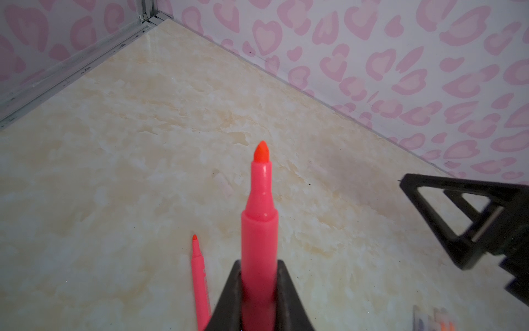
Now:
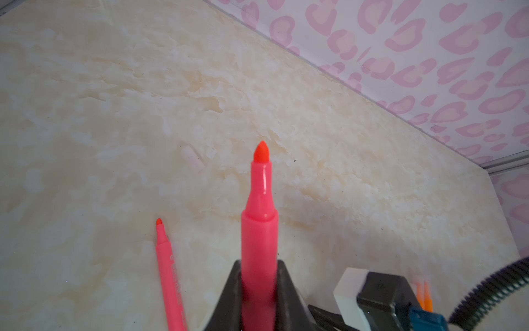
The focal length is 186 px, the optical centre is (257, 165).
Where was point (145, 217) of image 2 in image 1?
[183, 233]
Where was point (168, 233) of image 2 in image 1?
[201, 249]
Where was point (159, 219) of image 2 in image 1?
[194, 235]
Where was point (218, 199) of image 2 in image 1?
hidden
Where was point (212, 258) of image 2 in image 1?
hidden
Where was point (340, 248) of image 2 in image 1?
[357, 277]
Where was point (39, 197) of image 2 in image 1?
[103, 210]
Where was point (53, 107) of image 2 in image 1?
[119, 139]
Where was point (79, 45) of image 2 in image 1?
[141, 91]
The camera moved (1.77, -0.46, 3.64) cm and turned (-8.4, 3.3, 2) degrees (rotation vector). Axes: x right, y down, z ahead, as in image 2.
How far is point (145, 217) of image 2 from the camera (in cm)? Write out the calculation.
Same point in image 1: (183, 233)
Lens distortion: small
Without the rotation = (183, 233) rotated by (8.4, -3.3, -2) degrees = (176, 207)
Disparity in x = 176 − 145 = 31 px
Pixels from centre = 176 − 257 = -81 px
Depth = (focal length × move right − pixels from centre × move ahead) / disparity = (186 × 1.77 − (-81) × 3.64) / 31 = (329.22 − (-294.84)) / 31 = 624.06 / 31 = 20.1 cm
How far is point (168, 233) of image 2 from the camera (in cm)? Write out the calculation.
Same point in image 1: (201, 249)
Lens distortion: small, but non-square pixels can throw off triangulation
Depth by eye ≈ 21.1 cm
